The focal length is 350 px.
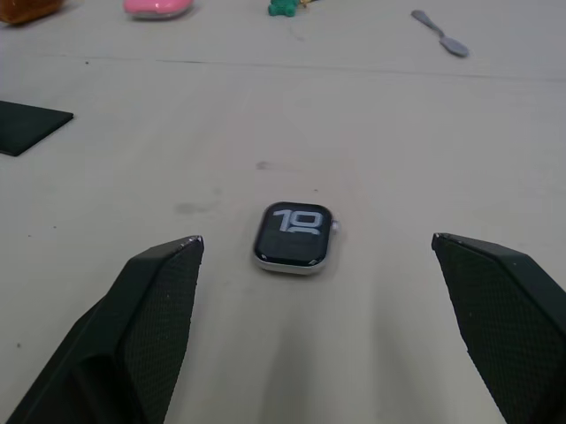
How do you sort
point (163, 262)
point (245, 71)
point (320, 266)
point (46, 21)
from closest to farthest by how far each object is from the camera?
point (163, 262), point (320, 266), point (245, 71), point (46, 21)

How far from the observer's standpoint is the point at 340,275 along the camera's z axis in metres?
0.149

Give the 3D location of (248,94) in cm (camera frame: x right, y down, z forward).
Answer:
(-2.6, -9.1, 27.2)

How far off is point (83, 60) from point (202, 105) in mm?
169

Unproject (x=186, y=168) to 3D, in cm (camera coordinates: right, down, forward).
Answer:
(-5.7, -2.6, 20.8)

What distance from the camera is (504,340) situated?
7.1 centimetres

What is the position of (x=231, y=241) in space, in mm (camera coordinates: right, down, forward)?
(-24, 14, 166)

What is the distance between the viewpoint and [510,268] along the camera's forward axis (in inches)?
2.81

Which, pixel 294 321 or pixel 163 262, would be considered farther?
pixel 294 321

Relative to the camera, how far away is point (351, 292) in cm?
14.3

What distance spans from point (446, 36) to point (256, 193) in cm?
28.1

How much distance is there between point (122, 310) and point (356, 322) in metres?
0.095

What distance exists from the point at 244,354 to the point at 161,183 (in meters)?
0.114

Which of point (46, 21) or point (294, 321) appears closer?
point (294, 321)

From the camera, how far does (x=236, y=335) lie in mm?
132

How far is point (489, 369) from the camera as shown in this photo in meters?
0.077

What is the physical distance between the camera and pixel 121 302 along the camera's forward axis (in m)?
0.064

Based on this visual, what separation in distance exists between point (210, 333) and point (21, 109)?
252 mm

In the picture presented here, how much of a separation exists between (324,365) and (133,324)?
8.2 cm

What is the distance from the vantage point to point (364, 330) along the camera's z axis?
0.131 m

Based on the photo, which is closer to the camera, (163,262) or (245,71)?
(163,262)

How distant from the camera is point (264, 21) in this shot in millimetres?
395

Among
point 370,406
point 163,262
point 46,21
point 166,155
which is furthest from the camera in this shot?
point 46,21
